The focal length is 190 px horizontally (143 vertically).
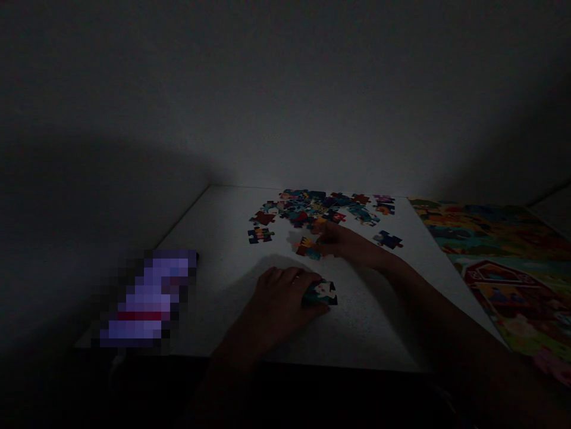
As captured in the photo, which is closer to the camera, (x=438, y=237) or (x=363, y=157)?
(x=438, y=237)

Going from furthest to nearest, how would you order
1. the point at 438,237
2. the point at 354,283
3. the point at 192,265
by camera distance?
the point at 438,237
the point at 192,265
the point at 354,283

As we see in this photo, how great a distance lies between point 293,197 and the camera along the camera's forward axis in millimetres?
499

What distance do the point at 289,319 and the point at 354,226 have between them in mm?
277

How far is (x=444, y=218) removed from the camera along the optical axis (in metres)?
0.442

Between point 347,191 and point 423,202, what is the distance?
0.216 m

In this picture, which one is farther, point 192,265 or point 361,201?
point 361,201

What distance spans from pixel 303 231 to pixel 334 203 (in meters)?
0.146

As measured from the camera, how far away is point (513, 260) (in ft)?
1.135

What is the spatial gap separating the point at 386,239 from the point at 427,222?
14.4 cm

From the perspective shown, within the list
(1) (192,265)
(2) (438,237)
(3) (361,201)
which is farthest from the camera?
(3) (361,201)

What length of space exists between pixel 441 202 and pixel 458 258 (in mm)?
241

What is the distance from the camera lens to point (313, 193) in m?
0.513

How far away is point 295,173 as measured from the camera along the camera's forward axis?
1.780 ft

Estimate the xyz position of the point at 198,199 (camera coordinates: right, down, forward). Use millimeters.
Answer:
(-226, -54, 503)

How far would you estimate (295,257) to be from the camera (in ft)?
1.131

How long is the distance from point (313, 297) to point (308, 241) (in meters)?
0.119

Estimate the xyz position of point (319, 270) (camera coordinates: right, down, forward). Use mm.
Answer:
(62, 132, 329)

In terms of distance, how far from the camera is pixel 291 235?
396 mm

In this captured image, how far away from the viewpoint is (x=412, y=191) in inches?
20.25

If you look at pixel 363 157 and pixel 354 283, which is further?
pixel 363 157

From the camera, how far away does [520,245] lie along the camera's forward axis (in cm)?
38.1

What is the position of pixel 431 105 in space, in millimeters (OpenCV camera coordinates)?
(425, -421, 514)
